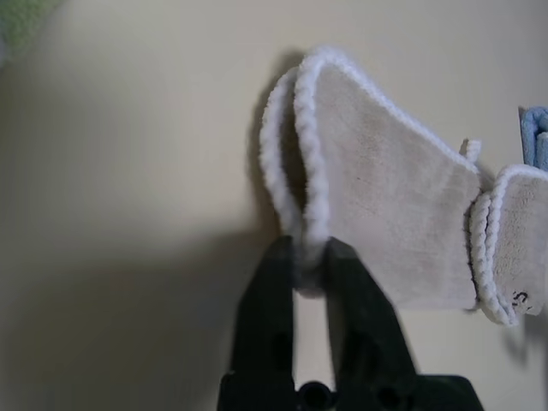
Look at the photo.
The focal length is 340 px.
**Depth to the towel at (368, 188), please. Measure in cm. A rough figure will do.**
18

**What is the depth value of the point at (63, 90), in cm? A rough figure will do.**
11

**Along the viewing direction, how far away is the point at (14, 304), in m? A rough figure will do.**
0.10

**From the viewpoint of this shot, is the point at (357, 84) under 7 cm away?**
No

